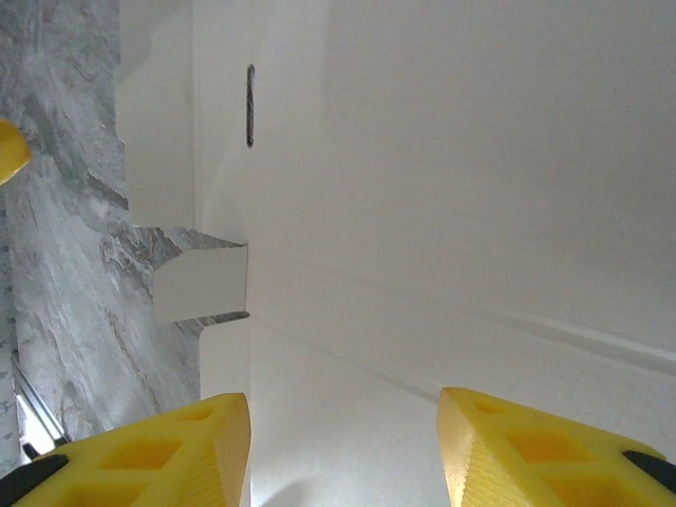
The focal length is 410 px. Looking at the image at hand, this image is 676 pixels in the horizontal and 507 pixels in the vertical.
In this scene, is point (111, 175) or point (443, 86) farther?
point (111, 175)

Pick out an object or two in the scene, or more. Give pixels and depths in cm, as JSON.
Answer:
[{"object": "sheet", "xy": [444, 190], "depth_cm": 14.8}]

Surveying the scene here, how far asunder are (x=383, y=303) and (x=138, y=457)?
0.375 feet

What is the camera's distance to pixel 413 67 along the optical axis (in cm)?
14.9

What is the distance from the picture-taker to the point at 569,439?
0.068 metres

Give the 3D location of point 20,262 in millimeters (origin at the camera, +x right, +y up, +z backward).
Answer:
(-413, -11, -529)

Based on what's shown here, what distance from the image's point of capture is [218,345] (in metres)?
0.256

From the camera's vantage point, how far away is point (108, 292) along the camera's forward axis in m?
0.357

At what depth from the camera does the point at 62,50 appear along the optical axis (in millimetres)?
349

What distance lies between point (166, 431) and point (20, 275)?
0.605 meters

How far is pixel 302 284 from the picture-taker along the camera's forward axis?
7.91 inches

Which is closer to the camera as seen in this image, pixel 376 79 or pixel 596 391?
pixel 596 391

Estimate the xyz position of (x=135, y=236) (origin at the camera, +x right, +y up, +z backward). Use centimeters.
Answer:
(-15.3, 1.3, -30.8)

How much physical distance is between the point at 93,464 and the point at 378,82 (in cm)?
14.7

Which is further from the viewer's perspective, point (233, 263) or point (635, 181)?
point (233, 263)

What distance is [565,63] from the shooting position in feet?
0.389

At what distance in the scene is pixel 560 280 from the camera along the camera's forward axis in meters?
0.127

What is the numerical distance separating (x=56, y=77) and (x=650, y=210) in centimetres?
44.8
